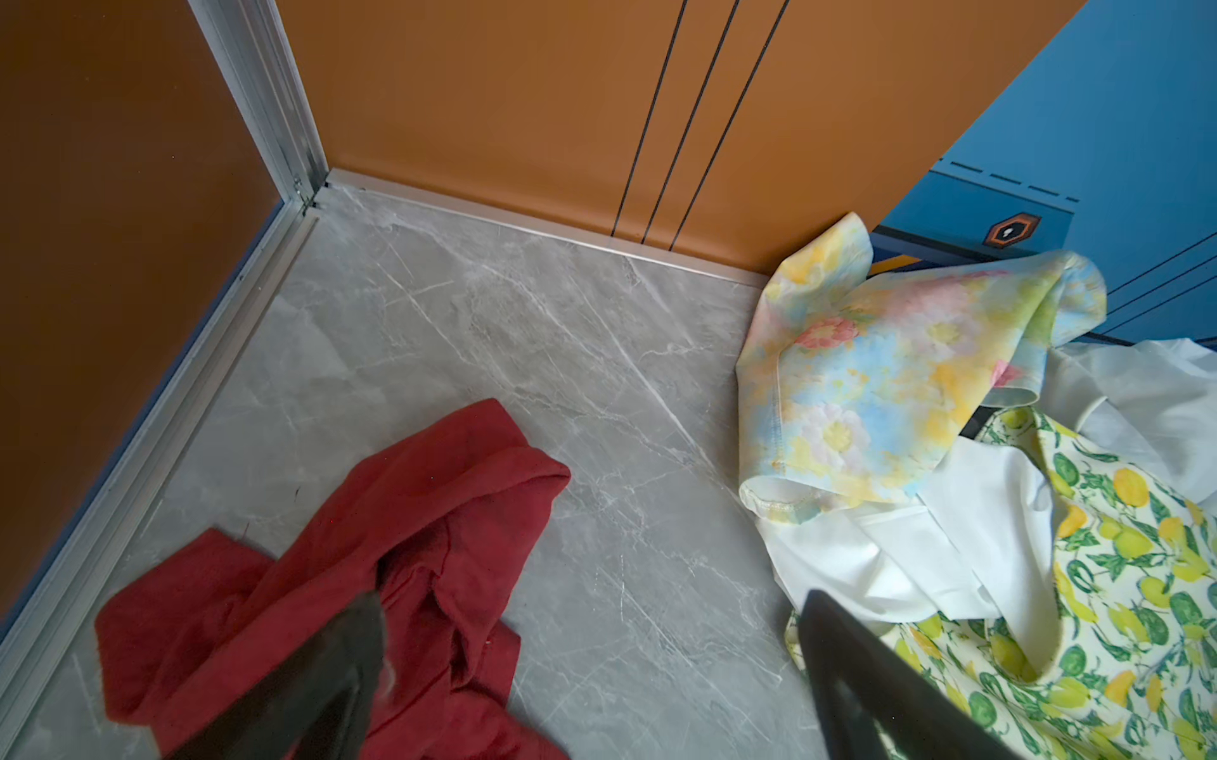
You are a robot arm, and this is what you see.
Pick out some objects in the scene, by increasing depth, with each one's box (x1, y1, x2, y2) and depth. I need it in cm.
red cloth: [96, 400, 570, 760], 21.2 cm
white cloth: [757, 438, 1057, 666], 29.7 cm
pastel floral cloth: [737, 214, 1105, 522], 33.6 cm

